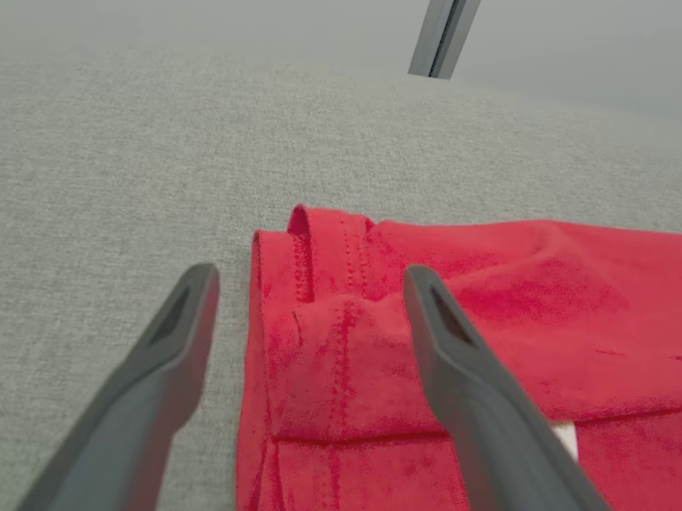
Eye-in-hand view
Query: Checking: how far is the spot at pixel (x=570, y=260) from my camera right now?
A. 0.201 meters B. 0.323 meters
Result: A
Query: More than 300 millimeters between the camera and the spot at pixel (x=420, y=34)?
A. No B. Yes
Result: B
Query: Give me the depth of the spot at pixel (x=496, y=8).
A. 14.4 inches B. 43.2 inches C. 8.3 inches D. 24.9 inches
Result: D
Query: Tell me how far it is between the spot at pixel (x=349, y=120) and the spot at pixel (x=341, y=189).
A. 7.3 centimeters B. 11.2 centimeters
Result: A
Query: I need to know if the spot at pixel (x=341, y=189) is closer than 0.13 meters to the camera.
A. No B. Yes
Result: A
